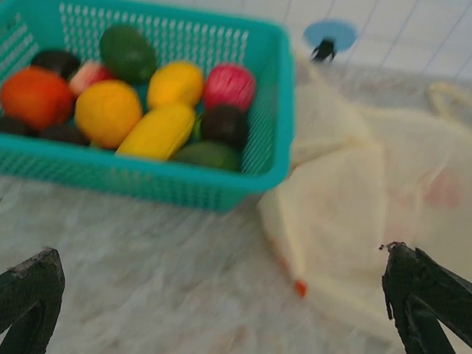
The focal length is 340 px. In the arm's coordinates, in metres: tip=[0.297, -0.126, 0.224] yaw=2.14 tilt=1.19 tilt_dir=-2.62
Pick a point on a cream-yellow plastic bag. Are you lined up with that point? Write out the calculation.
Cream-yellow plastic bag: at (358, 217)
Going straight down, the gripper lands: below the image
Offset right in the image: about 0.175 m
Offset up in the image: about 0.146 m
Image right, in the arm's axes = (cos(yaw), sin(yaw)) = (cos(2.14), sin(2.14)) = (-0.539, 0.842)
Image up, in the arm's axes = (-sin(yaw), cos(yaw)) = (-0.842, -0.539)
Move = offset right * image right + offset up * image up = 0.175 * (-0.539, 0.842) + 0.146 * (-0.842, -0.539) = (-0.217, 0.069) m
Goal = tip + move = (0.297, -0.126) + (-0.217, 0.069) = (0.080, -0.057) m
Length of the move = sqrt((-0.217)^2 + 0.069^2) = 0.228 m
Lined up (within 0.02 m)? 0.228 >= 0.02, so no
